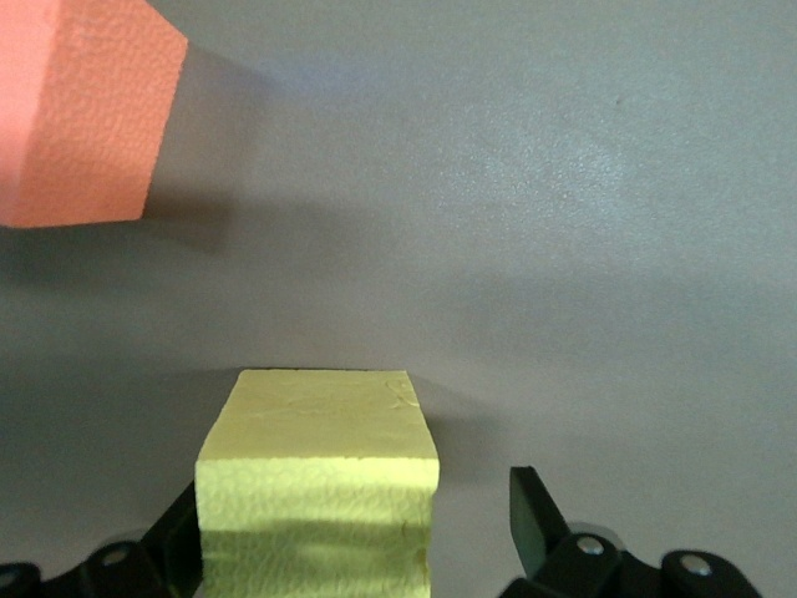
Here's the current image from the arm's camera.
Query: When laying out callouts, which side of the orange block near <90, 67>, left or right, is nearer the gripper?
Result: right
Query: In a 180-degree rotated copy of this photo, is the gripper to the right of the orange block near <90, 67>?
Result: no
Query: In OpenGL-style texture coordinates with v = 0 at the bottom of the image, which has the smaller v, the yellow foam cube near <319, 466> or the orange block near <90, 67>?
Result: the yellow foam cube
